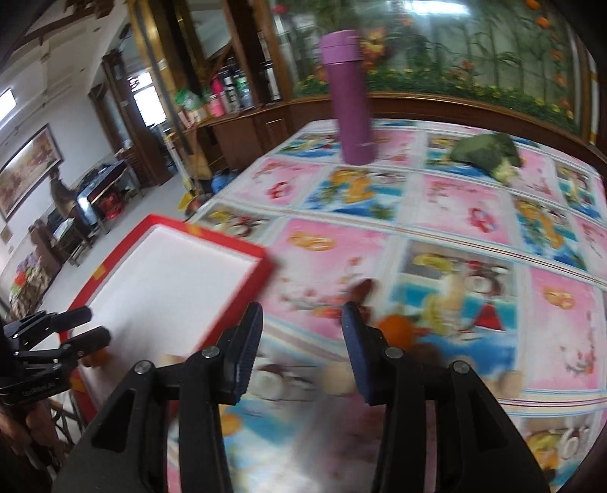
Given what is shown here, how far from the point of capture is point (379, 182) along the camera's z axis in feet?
1.027

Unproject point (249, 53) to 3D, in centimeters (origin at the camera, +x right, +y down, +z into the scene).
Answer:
(-33.3, -128.2, 109.2)

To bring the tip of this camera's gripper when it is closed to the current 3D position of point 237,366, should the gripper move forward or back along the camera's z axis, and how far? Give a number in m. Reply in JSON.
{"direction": "back", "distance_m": 0.058}

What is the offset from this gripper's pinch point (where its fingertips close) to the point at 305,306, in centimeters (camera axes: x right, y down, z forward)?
(0.3, 1.3, 7.3)

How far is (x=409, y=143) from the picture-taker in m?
0.380

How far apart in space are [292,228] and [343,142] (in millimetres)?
185

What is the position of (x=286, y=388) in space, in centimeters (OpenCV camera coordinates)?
(-1.0, 10.3, 15.2)

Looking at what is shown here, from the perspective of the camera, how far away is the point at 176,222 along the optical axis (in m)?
0.299

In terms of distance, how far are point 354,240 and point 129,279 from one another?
308 mm

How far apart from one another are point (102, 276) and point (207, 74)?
83.64 inches

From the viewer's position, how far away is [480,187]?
258mm

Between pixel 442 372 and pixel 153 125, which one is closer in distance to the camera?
pixel 442 372

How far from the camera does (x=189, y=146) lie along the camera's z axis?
6.095ft

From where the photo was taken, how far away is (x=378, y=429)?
115 mm

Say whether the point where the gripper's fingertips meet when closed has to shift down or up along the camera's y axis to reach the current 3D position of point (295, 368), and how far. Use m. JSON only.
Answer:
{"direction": "down", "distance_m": 0.054}

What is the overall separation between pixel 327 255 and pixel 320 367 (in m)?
0.115

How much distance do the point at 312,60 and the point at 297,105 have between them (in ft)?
1.024

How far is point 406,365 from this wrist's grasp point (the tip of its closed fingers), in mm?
70

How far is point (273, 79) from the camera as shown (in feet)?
4.042

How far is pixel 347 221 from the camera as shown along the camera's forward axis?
0.878 ft

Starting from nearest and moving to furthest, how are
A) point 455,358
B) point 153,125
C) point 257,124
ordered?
point 455,358 < point 257,124 < point 153,125

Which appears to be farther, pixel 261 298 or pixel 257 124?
pixel 257 124

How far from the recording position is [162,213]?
232.0 centimetres

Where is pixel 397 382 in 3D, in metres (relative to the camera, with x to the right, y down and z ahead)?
(0.031, 0.042, 0.062)

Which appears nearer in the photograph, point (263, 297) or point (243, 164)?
point (263, 297)

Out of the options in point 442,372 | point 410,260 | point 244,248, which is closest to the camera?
point 442,372

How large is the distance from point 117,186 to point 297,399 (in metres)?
4.298
